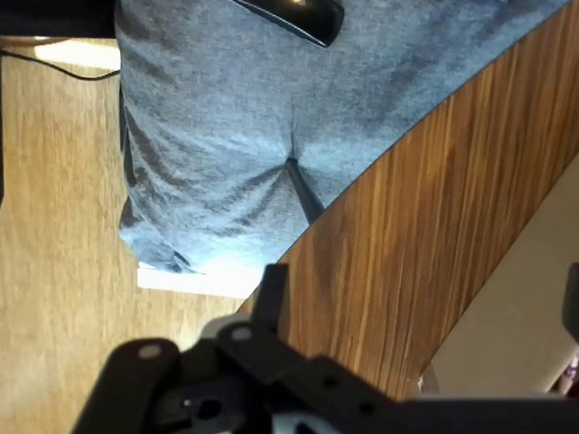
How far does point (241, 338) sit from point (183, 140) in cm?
74.8

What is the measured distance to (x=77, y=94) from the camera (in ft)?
4.396

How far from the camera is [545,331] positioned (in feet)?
0.773

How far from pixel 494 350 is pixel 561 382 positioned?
4.1cm

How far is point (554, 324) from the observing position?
0.231 m

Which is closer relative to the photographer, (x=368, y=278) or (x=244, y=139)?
(x=368, y=278)

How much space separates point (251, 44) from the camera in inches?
28.96

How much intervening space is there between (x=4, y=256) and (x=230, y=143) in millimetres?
1035

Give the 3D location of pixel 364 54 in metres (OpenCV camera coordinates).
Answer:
(0.109, -0.235, 0.739)

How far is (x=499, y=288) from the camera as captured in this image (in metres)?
0.297

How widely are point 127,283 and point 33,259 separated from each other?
0.273 m

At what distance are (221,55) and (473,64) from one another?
0.365 meters

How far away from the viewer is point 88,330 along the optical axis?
1.560 metres

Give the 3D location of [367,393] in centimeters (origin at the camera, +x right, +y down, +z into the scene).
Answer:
(1.4, 3.1, 8.7)

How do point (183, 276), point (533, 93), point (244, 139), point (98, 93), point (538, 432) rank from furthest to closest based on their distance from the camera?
point (98, 93), point (183, 276), point (244, 139), point (533, 93), point (538, 432)

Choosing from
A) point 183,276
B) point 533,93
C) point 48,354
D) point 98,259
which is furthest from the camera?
point 48,354

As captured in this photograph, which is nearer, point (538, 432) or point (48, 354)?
point (538, 432)

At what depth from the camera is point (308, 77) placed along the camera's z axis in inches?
29.67

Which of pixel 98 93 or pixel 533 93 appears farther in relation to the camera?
pixel 98 93

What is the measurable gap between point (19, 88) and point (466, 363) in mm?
1379

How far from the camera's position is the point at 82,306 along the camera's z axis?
5.040 feet

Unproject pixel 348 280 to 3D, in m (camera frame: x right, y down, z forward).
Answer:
(0.038, 0.041, 0.327)

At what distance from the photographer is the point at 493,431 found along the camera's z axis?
0.084 m
